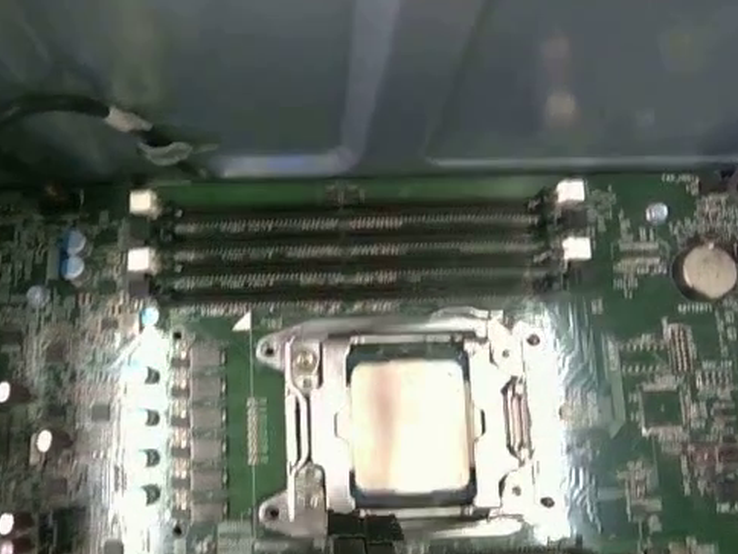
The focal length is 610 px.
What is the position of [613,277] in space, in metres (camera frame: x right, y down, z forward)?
(0.091, 0.000, 0.231)

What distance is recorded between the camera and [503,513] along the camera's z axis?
204mm

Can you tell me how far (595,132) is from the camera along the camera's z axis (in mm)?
209

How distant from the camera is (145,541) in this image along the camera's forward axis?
194 millimetres

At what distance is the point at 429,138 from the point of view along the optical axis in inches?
8.12

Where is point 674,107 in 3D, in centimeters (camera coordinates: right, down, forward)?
(9.5, -5.2, 19.6)

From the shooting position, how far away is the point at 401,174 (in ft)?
0.756

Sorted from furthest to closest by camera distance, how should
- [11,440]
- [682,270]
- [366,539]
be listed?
[682,270]
[11,440]
[366,539]

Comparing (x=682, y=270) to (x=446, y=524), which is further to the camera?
(x=682, y=270)

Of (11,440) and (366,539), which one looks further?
(11,440)

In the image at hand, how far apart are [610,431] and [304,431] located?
10.9 cm

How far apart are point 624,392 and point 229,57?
17.4cm

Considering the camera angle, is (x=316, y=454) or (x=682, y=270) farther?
(x=682, y=270)

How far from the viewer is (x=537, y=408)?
217 millimetres

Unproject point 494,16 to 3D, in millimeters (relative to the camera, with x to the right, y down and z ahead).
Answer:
(29, -61, 145)

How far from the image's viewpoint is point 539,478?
8.31 inches

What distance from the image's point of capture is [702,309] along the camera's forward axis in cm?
23.2

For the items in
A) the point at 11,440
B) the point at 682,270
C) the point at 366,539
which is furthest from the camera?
the point at 682,270

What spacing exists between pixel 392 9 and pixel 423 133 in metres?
0.064

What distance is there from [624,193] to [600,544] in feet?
0.424

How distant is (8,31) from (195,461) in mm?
135

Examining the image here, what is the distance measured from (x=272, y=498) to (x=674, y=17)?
180 mm

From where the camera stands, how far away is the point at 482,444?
0.205 meters
